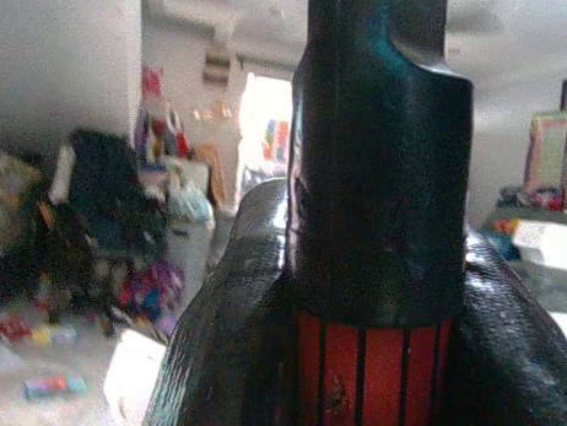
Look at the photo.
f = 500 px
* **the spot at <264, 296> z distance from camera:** 6 centimetres
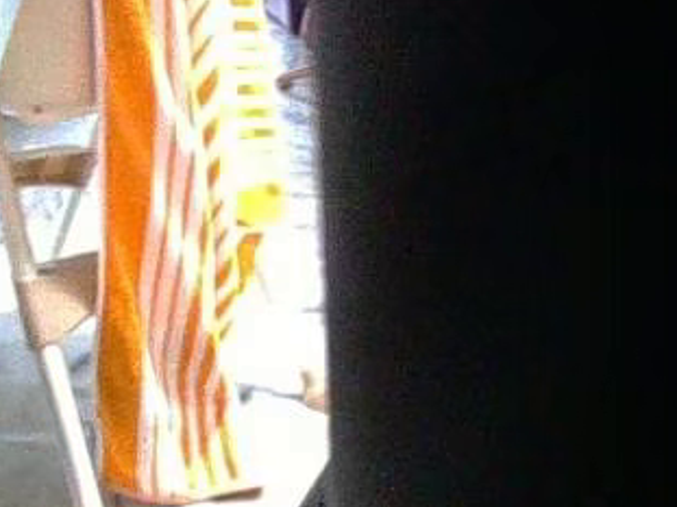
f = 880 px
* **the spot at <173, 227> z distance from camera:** 111 centimetres
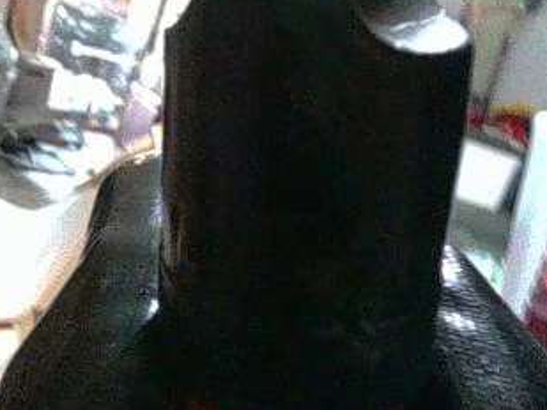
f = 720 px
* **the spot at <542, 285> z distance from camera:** 86 centimetres
